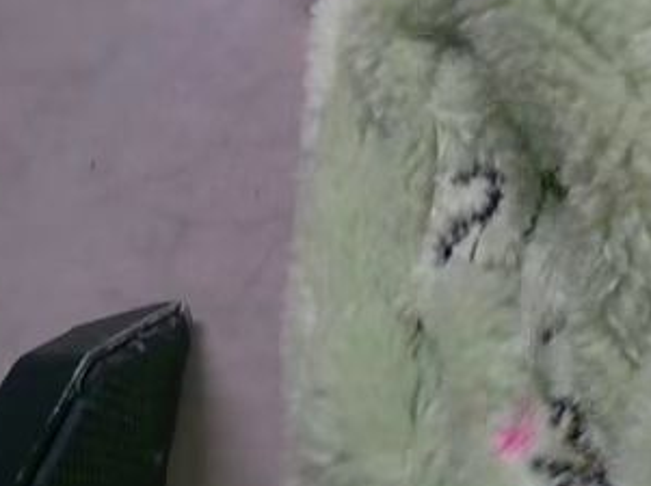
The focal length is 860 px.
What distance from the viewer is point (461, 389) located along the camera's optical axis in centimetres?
8.0

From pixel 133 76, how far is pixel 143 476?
0.058 metres

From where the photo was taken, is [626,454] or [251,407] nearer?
[626,454]

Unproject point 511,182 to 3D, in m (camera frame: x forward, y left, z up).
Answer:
(0.082, -0.018, 0.006)

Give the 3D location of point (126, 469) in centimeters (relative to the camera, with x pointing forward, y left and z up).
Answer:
(8.2, 1.9, -2.2)

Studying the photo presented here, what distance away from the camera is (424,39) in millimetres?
87

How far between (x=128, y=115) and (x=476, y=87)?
0.054 m

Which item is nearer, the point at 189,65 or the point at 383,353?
the point at 383,353

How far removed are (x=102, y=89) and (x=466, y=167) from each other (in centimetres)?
5.8

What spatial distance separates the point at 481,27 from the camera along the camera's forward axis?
79 millimetres

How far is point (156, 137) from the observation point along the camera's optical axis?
118 mm

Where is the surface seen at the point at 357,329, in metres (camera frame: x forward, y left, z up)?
(0.085, -0.003, -0.009)

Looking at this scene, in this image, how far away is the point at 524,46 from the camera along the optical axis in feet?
0.251

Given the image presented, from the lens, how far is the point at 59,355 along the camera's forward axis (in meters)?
0.079

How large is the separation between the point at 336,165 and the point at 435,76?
1.4cm

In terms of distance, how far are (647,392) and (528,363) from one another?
0.013 metres

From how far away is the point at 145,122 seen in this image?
0.118 meters

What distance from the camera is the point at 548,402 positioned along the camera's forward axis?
0.243ft

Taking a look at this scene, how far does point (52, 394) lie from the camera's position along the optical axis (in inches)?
2.92

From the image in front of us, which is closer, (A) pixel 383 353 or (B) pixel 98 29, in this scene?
(A) pixel 383 353

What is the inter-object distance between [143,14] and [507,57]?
0.064 meters
